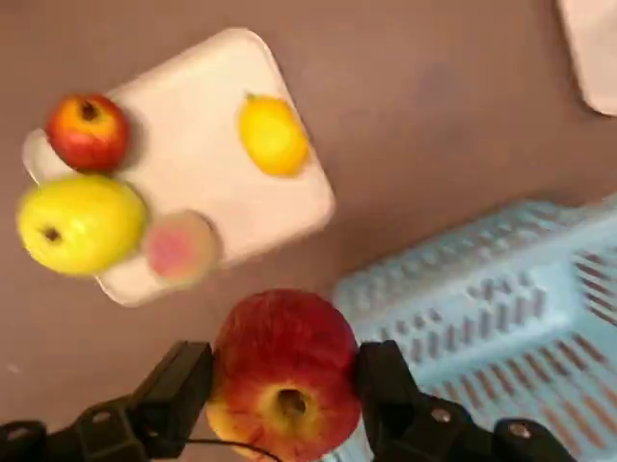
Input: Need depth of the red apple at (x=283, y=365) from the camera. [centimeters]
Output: 12.3 cm
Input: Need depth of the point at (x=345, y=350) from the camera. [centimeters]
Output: 13.2 cm
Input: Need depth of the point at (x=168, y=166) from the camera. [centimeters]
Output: 41.9 cm
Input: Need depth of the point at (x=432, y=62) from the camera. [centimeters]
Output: 37.6 cm
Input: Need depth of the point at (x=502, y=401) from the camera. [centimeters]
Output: 39.3 cm
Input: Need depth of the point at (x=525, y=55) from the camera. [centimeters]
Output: 37.0 cm
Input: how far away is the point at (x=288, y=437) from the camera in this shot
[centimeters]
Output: 12.9 cm
